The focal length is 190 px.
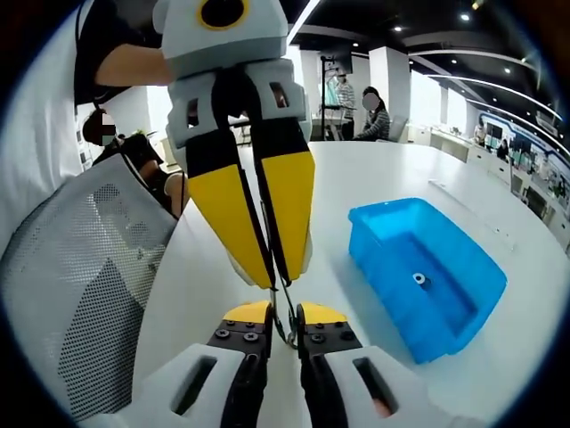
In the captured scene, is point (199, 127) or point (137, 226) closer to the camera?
point (199, 127)

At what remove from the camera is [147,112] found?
9.474 feet

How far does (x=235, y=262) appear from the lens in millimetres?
62

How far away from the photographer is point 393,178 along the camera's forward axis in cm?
38.7

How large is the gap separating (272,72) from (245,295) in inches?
7.07

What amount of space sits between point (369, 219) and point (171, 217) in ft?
0.975

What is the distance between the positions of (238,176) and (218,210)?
0.047ft

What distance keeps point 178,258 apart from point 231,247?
0.191 meters

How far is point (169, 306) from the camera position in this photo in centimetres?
14.8

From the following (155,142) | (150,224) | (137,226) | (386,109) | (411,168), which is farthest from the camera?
(155,142)

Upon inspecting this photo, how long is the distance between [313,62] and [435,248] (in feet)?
14.282

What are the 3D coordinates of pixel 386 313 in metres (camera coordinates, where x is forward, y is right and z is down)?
(0.136, 0.089, 0.085)

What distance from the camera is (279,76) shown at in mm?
87

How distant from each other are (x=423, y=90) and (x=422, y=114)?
0.683 metres

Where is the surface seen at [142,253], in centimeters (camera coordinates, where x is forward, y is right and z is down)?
(20.0, -20.0, 4.9)

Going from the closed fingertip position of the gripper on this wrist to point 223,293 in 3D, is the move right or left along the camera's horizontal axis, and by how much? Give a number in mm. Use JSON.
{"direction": "left", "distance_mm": 65}

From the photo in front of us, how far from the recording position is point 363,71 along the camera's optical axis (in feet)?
9.796

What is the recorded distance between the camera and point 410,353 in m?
0.098

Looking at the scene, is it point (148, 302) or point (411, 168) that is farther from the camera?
point (411, 168)

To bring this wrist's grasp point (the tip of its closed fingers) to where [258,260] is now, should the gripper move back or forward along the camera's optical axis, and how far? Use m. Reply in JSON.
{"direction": "back", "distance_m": 0.064}

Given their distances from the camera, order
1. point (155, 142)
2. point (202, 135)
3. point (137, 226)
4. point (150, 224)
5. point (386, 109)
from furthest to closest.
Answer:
point (155, 142) → point (386, 109) → point (150, 224) → point (137, 226) → point (202, 135)

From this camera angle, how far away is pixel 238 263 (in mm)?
61

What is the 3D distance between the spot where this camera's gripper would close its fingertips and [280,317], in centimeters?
3.2

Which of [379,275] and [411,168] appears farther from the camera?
[411,168]

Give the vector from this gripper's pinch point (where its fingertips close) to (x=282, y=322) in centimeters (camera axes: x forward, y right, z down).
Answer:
(1.6, -0.7, 2.6)

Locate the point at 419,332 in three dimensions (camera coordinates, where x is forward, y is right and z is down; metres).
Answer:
(0.093, 0.097, 0.083)

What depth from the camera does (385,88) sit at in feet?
9.191
